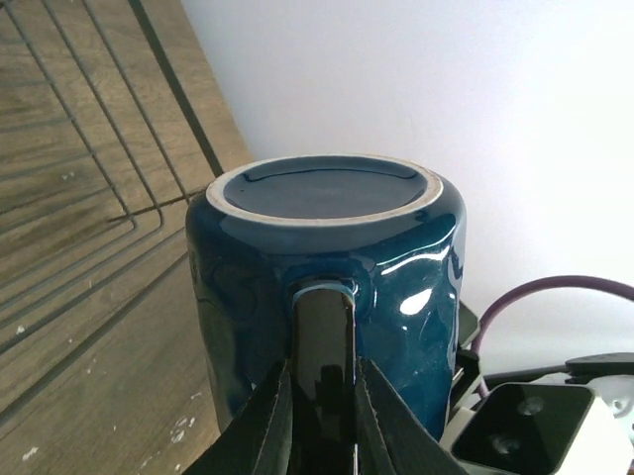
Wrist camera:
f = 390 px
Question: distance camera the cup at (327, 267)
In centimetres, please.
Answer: 8.7 cm

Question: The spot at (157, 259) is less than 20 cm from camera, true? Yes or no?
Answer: no

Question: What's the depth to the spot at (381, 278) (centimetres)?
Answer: 9.2 cm

